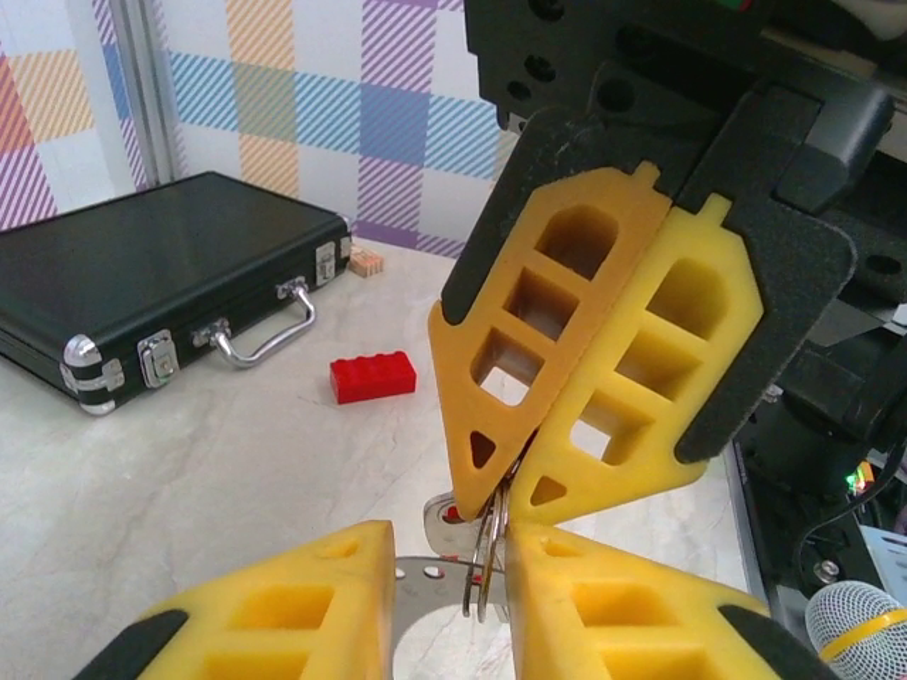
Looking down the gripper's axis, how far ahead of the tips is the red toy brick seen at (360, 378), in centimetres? About 31.0 centimetres along the axis.
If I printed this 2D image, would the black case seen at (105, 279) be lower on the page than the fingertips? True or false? False.
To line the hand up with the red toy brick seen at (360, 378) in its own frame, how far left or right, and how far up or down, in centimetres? The gripper should go 6.6 centimetres left and 14.4 centimetres down.
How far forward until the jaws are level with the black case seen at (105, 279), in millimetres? Approx. 335 millimetres.
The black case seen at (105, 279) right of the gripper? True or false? False.
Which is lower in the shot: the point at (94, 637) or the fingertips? In the shot, the point at (94, 637) appears lower than the fingertips.
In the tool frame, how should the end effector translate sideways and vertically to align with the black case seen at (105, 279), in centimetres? In gripper coordinates, pointing the fingers straight at the black case seen at (105, 279) calls for a shift of 26.2 centimetres left and 7.1 centimetres down.
